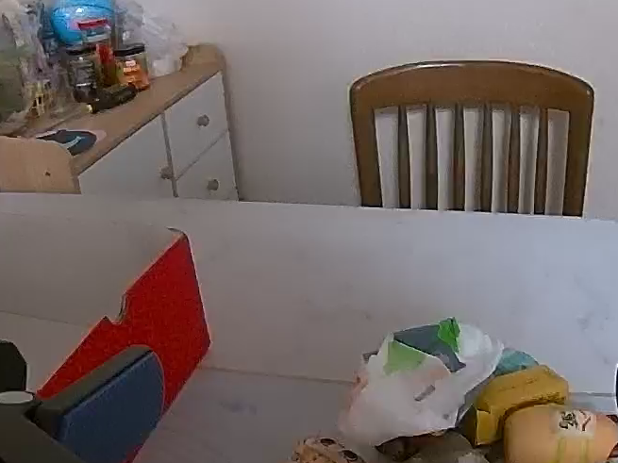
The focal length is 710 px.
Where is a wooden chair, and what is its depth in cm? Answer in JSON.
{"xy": [475, 140], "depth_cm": 132.4}
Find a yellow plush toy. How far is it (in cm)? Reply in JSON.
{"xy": [559, 437], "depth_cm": 39.9}
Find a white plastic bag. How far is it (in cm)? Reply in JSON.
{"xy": [421, 381], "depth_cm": 39.6}
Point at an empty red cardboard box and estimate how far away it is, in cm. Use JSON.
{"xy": [153, 320], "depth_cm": 47.6}
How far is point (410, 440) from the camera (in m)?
0.43
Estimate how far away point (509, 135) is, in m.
1.29
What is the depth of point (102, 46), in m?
1.24
